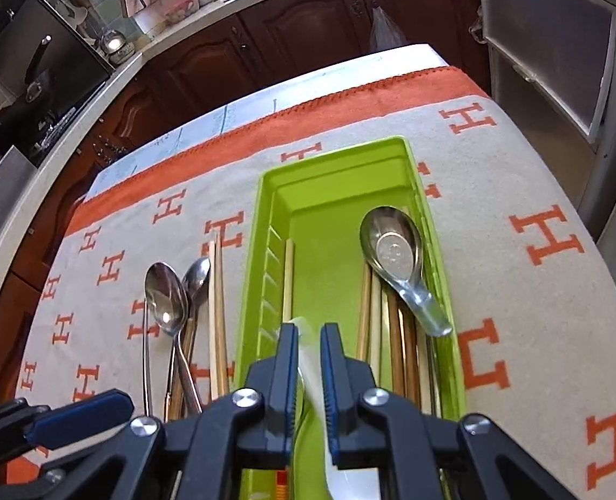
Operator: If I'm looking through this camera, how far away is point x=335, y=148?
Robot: 32.2 centimetres.
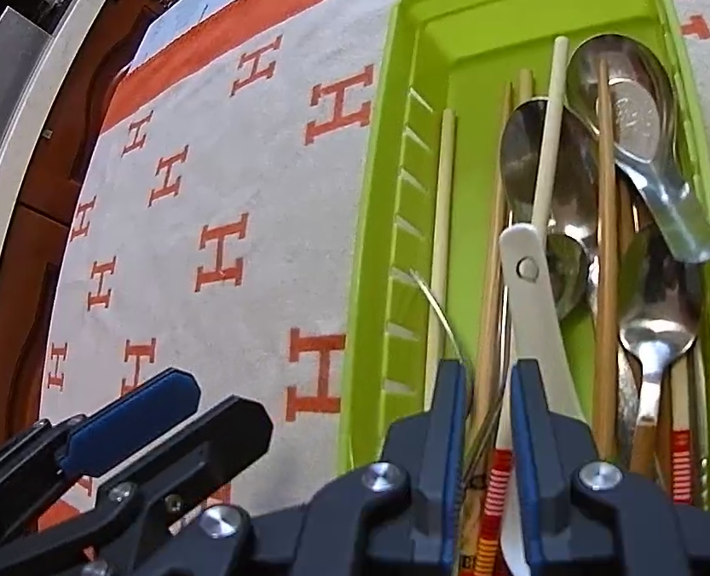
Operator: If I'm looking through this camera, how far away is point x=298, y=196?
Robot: 28.2 centimetres.
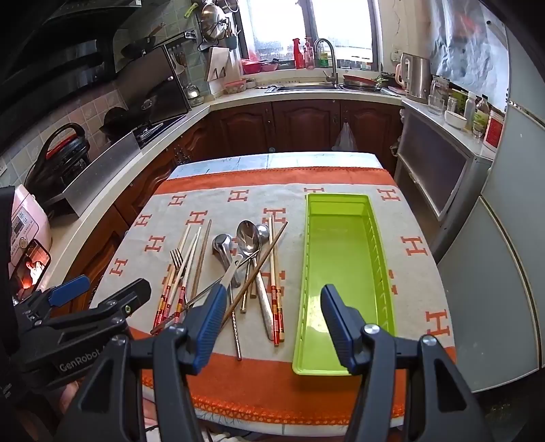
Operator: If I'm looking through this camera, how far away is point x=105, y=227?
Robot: 44.7 centimetres.
